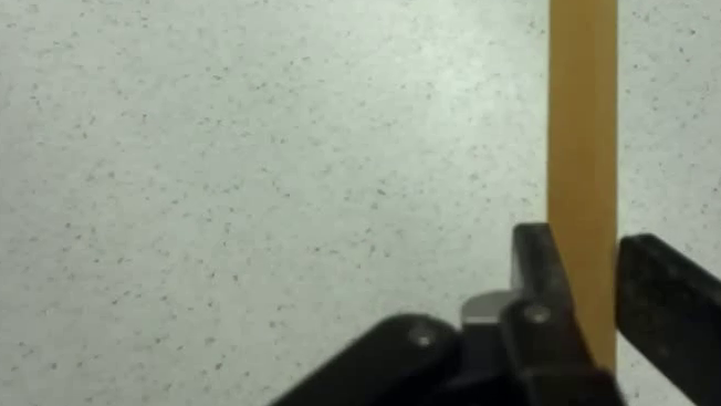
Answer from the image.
### Can you tell me which is farther away, the spatula at (584, 50) or the spot at (500, 76)?
the spot at (500, 76)

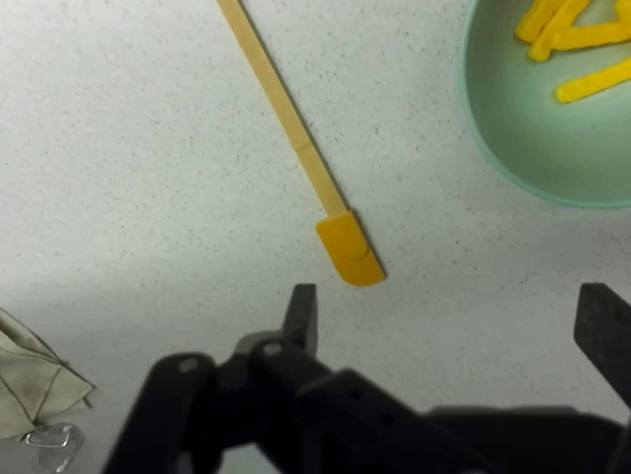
### Can you tell me which is farther away, the spot at (104, 375) or the spot at (45, 75)?
the spot at (104, 375)

